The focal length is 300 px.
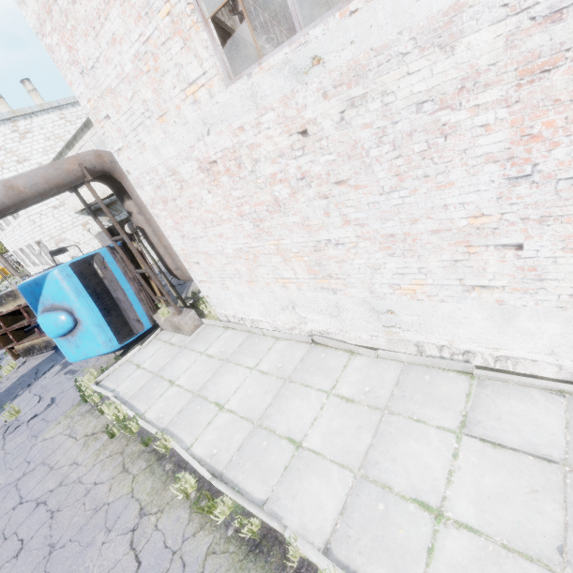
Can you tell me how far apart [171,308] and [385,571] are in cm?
854

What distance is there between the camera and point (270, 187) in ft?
15.6

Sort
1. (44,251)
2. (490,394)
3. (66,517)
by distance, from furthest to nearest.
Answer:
(44,251), (66,517), (490,394)

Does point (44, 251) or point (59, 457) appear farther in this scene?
point (44, 251)

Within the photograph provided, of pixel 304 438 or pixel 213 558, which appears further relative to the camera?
pixel 304 438

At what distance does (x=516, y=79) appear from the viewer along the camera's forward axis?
2541 millimetres

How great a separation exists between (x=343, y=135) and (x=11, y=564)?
8.35m

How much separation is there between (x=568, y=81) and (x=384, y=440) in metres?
4.28

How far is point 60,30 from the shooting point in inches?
208

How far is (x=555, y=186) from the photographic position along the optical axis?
2.82 metres

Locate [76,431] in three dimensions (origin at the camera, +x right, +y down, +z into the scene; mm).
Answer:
(-5101, 3530, 7247)

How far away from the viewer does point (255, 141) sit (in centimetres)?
439

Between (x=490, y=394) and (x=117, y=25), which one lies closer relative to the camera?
(x=490, y=394)

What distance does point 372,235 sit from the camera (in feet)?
13.9

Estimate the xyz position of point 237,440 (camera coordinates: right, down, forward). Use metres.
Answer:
(-0.85, 2.67, 5.19)

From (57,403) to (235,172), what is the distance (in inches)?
346

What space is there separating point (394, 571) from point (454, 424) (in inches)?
72.2

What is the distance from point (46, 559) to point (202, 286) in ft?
19.0

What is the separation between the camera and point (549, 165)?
9.04 ft

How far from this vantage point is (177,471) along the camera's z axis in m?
5.14

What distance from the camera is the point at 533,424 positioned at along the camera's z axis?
3637 mm

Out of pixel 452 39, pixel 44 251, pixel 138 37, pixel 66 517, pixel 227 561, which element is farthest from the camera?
pixel 44 251

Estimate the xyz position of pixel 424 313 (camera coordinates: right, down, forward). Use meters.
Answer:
(2.09, 0.42, 4.57)
